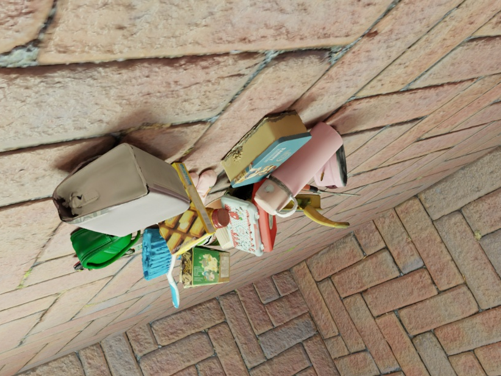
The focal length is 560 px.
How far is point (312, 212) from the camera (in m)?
1.258
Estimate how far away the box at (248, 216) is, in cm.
121.0
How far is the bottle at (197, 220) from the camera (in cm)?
120.1
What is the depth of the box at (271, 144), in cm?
100.9
